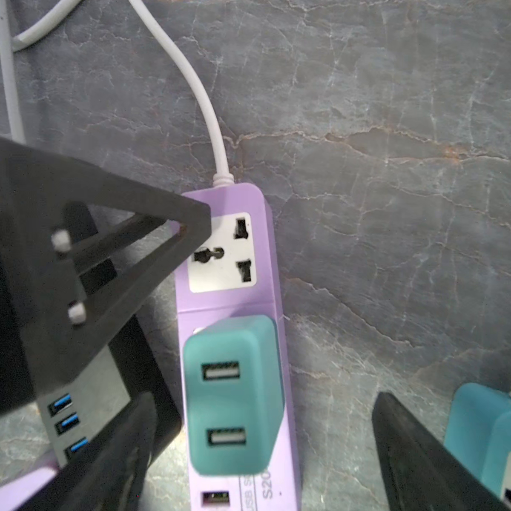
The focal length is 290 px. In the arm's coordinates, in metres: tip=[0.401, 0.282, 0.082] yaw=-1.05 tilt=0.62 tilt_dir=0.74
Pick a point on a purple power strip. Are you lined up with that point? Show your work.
Purple power strip: pixel (271, 490)
Going straight down, the gripper lands at: (258, 410)
Offset right in the picture ≈ -0.001 m
Offset up in the picture ≈ -0.046 m
Picture right, in the arm's axes = (cos(yaw), sin(yaw)) = (cos(-1.05), sin(-1.05)) = (0.498, -0.867)
Picture up, in the arm's axes = (-sin(yaw), cos(yaw)) = (0.867, 0.498)
Move = offset right × picture right + offset up × picture up = -0.001 × (0.498, -0.867) + (-0.046) × (0.867, 0.498) = (-0.040, -0.022) m
Target = tip + move = (0.401, 0.282) + (-0.040, -0.022) = (0.361, 0.260) m
Length of the move = √((-0.040)² + (-0.022)²) = 0.046 m
Lined up (within 0.02 m)? 0.046 ≥ 0.02, so no
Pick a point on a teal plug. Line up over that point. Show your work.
Teal plug: pixel (233, 387)
Going straight down, the gripper lands at: (258, 410)
Offset right in the picture ≈ -0.006 m
Offset up in the picture ≈ 0.009 m
Picture right, in the arm's axes = (cos(yaw), sin(yaw)) = (cos(-1.05), sin(-1.05)) = (0.498, -0.867)
Picture up, in the arm's axes = (-sin(yaw), cos(yaw)) = (0.867, 0.498)
Move = offset right × picture right + offset up × picture up = -0.006 × (0.498, -0.867) + 0.009 × (0.867, 0.498) = (0.005, 0.010) m
Target = tip + move = (0.401, 0.282) + (0.005, 0.010) = (0.406, 0.292) m
Length of the move = √(0.005² + 0.010²) = 0.011 m
Already lined up (within 0.02 m)? 0.011 < 0.02, so yes
